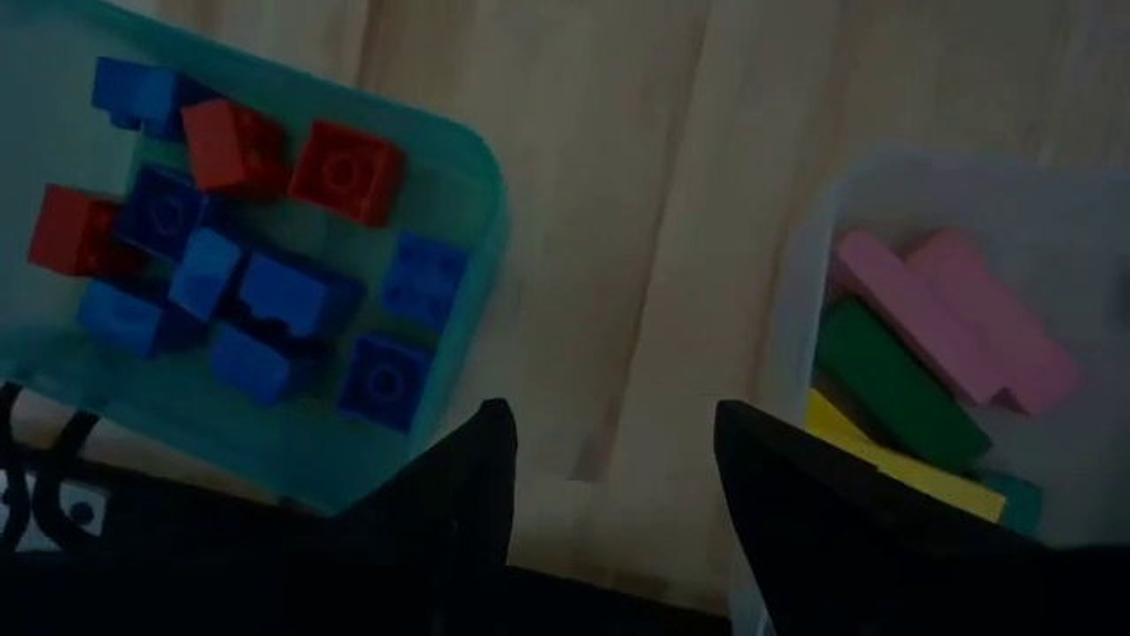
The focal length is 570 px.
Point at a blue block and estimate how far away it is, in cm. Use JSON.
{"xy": [385, 373], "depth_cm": 22.0}
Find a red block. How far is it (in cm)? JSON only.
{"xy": [346, 179], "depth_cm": 22.0}
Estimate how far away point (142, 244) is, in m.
0.221
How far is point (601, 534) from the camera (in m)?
0.239
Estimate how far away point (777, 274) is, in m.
0.228
